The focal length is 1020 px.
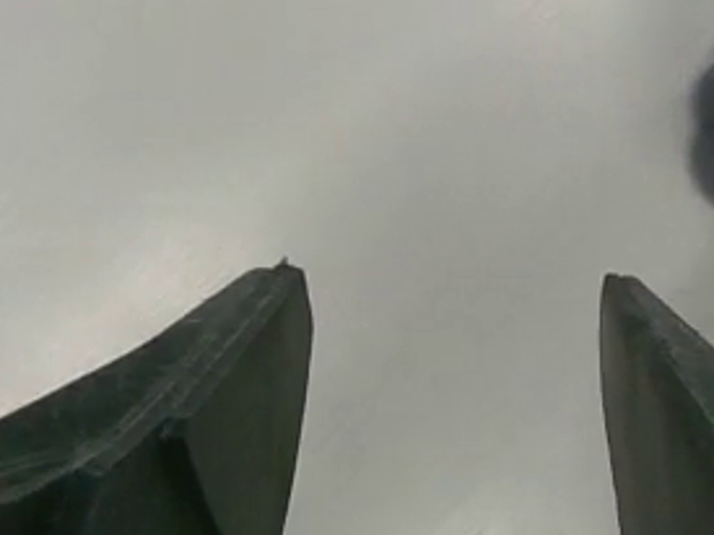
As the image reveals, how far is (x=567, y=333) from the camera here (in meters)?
0.426

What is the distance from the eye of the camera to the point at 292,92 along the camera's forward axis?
41.7cm

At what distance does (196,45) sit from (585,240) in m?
0.181

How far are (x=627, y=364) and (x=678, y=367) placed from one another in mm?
15

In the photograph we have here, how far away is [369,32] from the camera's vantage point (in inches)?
16.67

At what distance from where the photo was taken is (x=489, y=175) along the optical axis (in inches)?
16.80

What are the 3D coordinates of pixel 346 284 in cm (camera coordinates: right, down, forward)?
(-0.3, 0.6, 41.5)

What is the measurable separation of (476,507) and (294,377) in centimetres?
29.2

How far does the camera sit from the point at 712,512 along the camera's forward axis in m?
0.072

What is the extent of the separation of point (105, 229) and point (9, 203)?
3.6 cm

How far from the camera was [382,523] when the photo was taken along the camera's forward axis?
410 millimetres

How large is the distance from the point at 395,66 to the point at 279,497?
1.031 ft

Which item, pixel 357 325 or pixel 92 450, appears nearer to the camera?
pixel 92 450

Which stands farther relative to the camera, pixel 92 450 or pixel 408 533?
pixel 408 533

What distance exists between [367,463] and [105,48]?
19.3cm

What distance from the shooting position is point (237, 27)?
1.365 feet

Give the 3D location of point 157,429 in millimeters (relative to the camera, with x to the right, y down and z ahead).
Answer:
(-17, 14, 90)

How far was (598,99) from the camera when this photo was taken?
17.16 inches

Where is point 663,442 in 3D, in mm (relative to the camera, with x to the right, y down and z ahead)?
(28, 16, 91)

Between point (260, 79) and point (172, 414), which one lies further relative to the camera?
point (260, 79)

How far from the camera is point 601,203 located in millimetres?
432
